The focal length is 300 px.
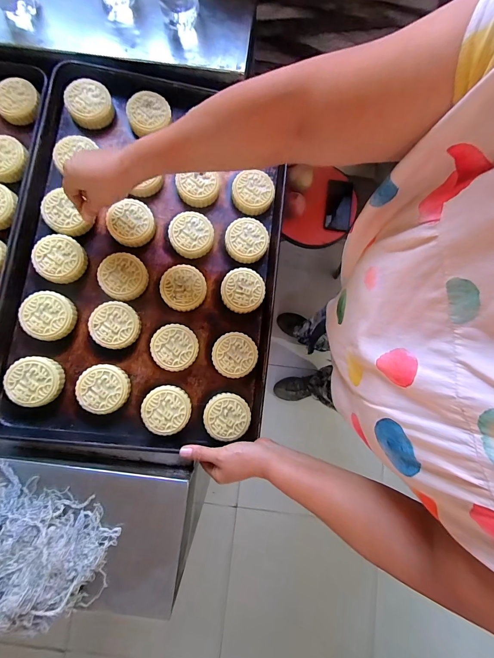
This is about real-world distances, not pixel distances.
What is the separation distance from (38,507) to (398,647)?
1868 mm

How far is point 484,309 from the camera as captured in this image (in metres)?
0.204

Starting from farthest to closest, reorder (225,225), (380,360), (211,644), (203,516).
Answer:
1. (203,516)
2. (211,644)
3. (225,225)
4. (380,360)

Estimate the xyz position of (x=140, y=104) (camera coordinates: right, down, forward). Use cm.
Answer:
(-17.6, -37.1, 49.5)

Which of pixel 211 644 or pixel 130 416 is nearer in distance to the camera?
pixel 130 416

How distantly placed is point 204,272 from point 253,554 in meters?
1.719

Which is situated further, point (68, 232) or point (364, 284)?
point (68, 232)

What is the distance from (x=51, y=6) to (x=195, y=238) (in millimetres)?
474

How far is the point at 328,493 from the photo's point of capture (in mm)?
373

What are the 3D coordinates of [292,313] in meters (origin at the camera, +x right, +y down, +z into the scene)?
(0.204, -0.070, 1.345)

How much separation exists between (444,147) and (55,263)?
0.491m

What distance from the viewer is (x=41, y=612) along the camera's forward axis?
14.25 inches

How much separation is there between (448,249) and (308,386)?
1012mm

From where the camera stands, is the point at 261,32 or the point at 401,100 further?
the point at 261,32

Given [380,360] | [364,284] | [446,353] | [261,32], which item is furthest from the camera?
[261,32]

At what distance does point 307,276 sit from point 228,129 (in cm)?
114.2

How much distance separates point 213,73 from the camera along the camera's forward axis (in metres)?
0.505

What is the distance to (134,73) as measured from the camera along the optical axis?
1.641 feet

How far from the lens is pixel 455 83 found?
182 millimetres

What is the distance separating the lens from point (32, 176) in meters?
0.457

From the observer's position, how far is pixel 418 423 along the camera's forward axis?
23.6cm

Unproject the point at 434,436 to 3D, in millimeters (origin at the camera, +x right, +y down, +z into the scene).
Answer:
(140, 80, 223)

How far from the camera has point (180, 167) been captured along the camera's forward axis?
0.357 m
